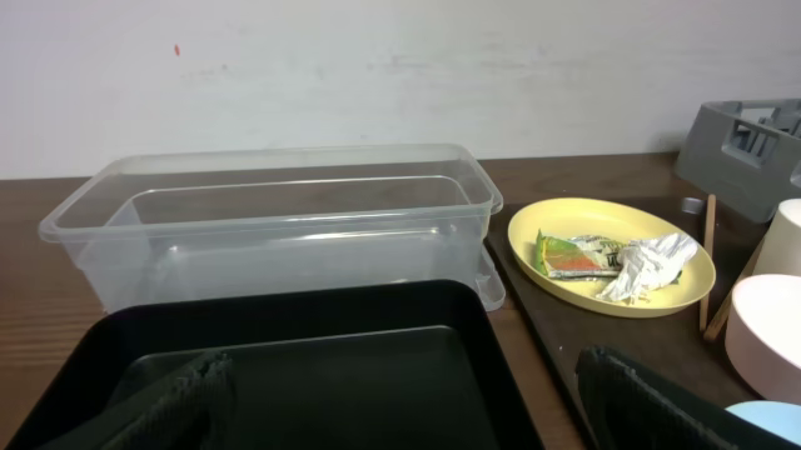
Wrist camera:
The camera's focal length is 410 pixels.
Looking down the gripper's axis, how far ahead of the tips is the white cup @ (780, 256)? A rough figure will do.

21 centimetres

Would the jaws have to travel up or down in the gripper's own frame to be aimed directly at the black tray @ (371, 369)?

down

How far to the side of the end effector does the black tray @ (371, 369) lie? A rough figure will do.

2 centimetres left

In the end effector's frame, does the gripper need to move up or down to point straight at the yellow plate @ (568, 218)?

down

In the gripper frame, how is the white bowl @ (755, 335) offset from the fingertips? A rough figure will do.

22 centimetres right; 10 centimetres down; 13 centimetres forward

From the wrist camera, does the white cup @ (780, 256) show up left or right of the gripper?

right

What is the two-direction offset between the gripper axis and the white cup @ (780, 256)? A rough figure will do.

30 centimetres right; 9 centimetres down

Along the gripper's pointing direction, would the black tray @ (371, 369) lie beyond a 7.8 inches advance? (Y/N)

N

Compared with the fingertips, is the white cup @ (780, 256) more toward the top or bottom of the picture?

top

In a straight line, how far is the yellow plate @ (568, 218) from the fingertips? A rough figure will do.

42 centimetres

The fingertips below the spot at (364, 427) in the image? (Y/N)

N

